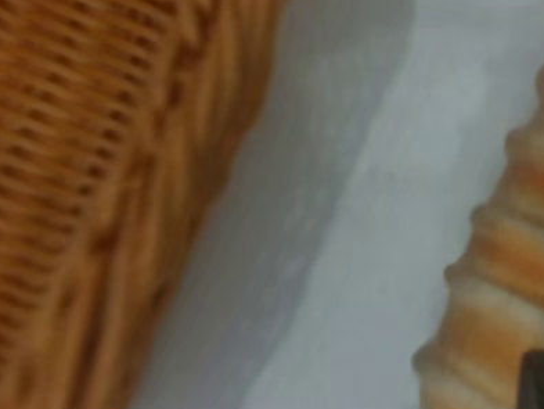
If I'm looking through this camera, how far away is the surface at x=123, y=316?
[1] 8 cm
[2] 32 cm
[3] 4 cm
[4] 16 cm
[4] 16 cm
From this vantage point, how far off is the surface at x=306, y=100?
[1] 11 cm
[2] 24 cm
[2] 24 cm
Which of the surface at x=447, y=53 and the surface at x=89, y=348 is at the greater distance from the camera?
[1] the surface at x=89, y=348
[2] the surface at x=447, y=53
[2] the surface at x=447, y=53
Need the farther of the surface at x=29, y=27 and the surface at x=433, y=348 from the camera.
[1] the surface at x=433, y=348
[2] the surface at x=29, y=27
[2] the surface at x=29, y=27
